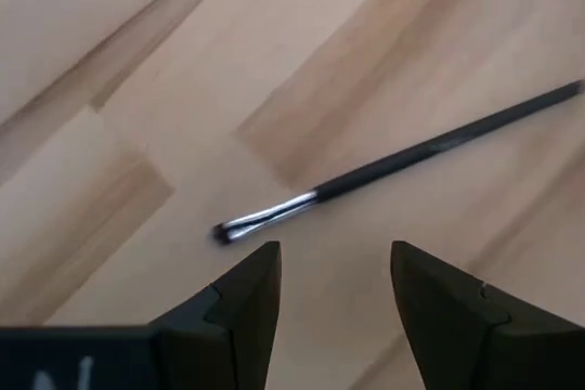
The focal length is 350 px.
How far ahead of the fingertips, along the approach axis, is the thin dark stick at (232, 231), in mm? The thin dark stick is 15 millimetres ahead.
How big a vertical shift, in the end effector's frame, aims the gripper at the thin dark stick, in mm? Offset is 2 millimetres up.
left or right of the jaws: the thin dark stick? Hmm, left.
